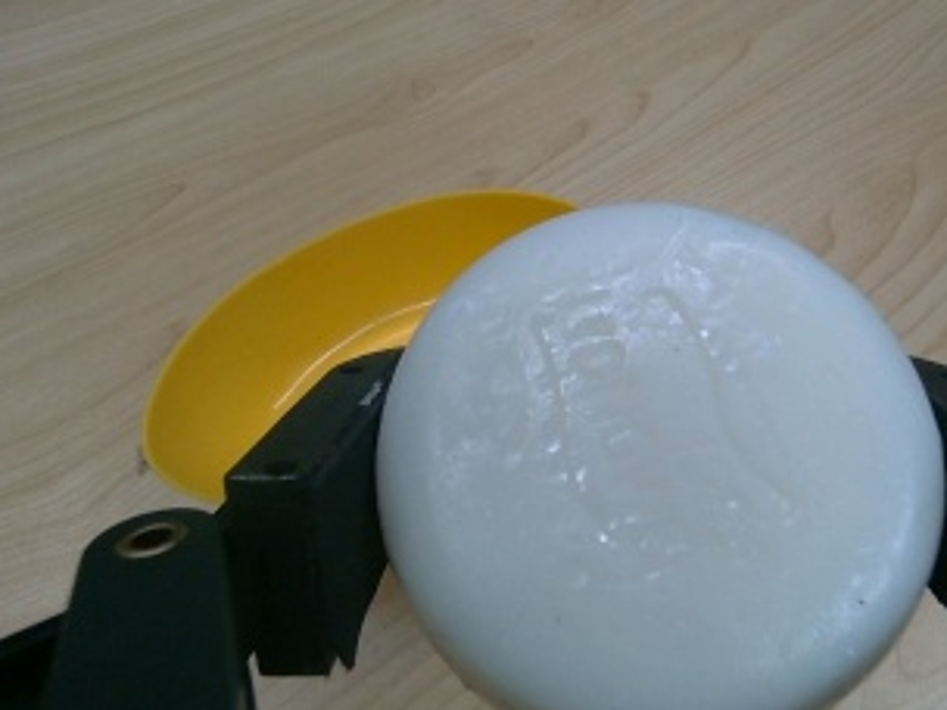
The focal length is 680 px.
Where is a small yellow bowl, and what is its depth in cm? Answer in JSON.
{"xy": [331, 306], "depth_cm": 19.0}
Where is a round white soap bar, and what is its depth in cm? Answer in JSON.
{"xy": [661, 487], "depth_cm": 6.5}
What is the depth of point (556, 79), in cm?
30.1
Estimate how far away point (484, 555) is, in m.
0.063
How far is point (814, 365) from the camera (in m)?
0.071
